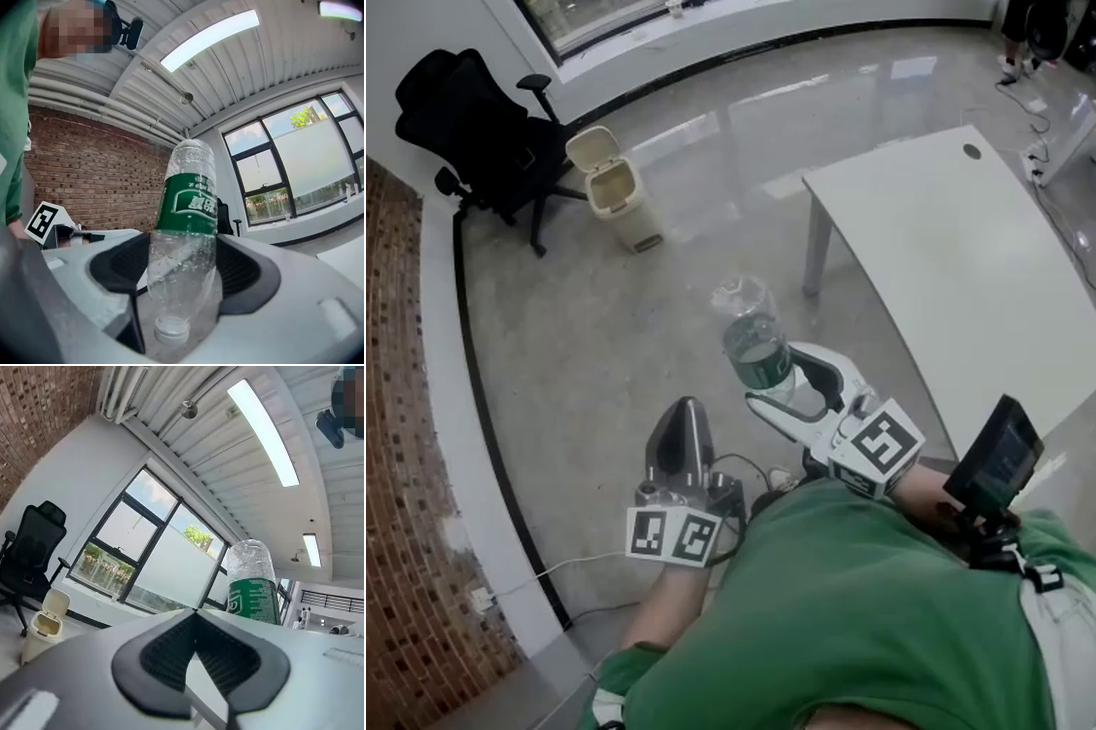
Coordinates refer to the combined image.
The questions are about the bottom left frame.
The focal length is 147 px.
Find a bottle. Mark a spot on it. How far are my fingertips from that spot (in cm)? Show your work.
Where the fingertips would meet: at (202, 607), depth ≈ 11.0 cm
Bottle: at (252, 580), depth ≈ 16.3 cm
Forward = object depth - fingertip depth = 16.3 - 11.0 = 5.3 cm
Right of the fingertips ≈ 6.3 cm
Down from the fingertips ≈ -0.5 cm
Total distance = sqrt(forward^2 + right^2 + down^2) = sqrt(5.3^2 + 6.3^2 + (-0.5)^2) = 8.2 cm
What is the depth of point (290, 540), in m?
2.912
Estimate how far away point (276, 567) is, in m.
4.432
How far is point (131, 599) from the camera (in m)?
2.254
